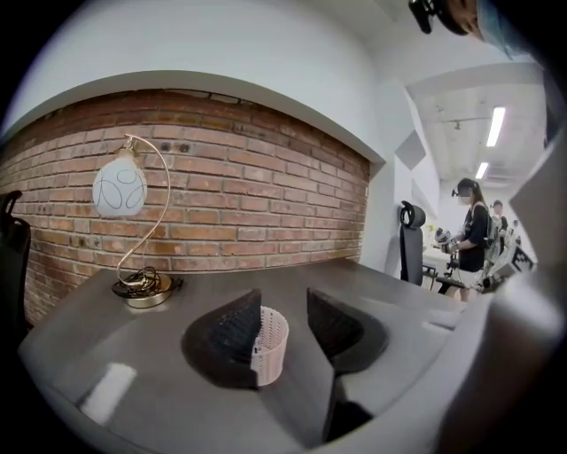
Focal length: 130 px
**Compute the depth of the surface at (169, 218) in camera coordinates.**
14in

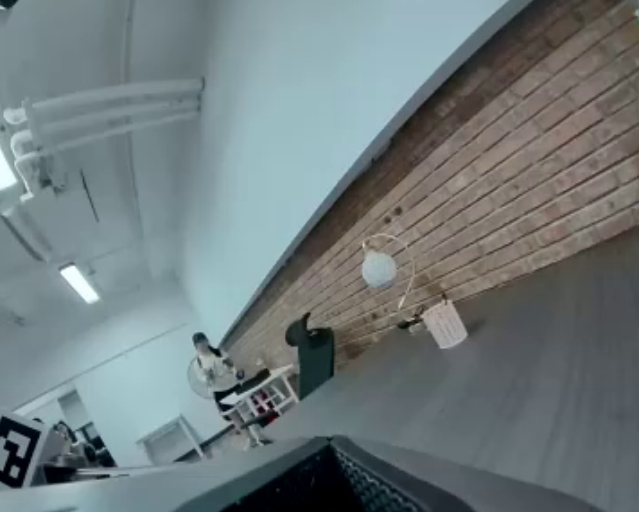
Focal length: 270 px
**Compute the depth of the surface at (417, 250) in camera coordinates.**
42in

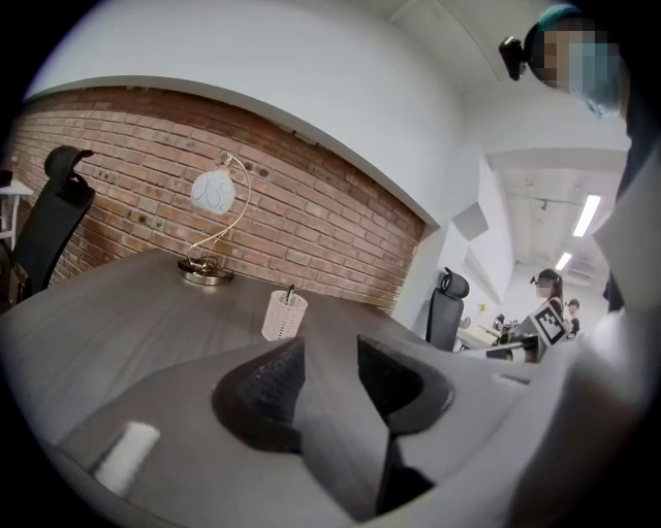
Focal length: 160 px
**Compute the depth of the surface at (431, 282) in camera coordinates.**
35in

